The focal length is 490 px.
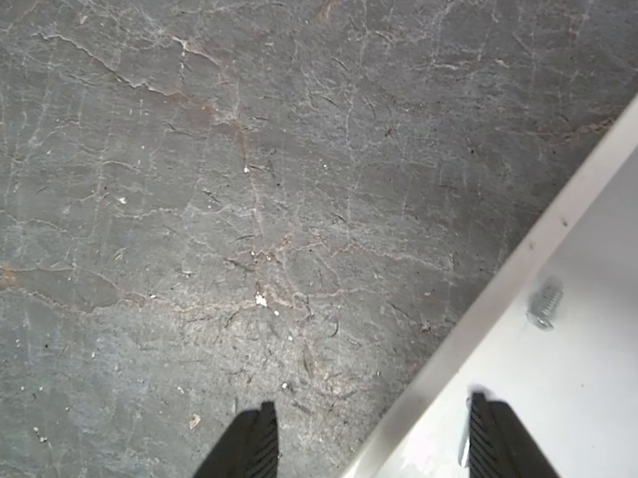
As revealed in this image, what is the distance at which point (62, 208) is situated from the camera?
0.740ft

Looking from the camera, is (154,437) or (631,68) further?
(154,437)

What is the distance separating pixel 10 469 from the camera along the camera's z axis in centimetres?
24.6

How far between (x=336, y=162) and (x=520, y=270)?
0.309 feet

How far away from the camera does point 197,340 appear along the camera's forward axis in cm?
21.1

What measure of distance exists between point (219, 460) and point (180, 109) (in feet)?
0.48

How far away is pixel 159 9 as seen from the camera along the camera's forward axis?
0.663ft

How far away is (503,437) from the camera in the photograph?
0.286ft

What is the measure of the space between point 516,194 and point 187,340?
5.49 inches

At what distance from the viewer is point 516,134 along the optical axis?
163mm

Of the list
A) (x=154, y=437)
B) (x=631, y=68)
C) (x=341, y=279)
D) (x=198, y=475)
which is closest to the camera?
(x=198, y=475)

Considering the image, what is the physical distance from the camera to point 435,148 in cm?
17.3

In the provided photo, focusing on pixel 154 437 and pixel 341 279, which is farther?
pixel 154 437

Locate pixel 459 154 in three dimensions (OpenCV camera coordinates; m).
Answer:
(0.051, -0.029, 0.170)

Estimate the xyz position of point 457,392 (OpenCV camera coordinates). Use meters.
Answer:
(0.050, 0.049, 0.176)

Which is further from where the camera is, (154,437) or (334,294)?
(154,437)

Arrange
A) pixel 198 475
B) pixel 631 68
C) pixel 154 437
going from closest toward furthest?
pixel 198 475 → pixel 631 68 → pixel 154 437

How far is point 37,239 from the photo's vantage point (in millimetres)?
231

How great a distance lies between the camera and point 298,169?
0.624 ft

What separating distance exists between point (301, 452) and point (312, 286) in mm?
59

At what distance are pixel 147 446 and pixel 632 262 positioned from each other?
0.20m

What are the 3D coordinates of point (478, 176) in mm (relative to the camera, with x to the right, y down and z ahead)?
(57, -21, 169)

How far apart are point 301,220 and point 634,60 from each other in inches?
5.09
